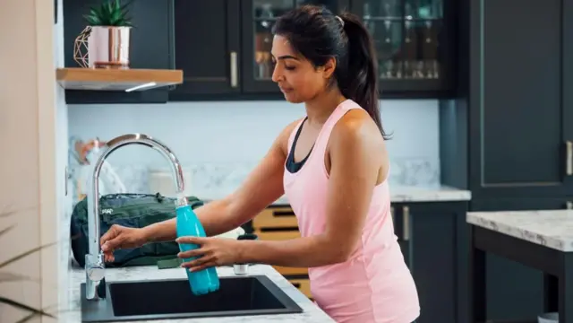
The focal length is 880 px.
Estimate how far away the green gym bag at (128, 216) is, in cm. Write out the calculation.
Edges: (75, 204), (203, 204)
Actual span ≈ 35.4 cm
Apparent span = 203 - 75 = 128 px
Depth = focal length · actual span / apparent span = 880 · 35.4 / 128 = 243.4 cm
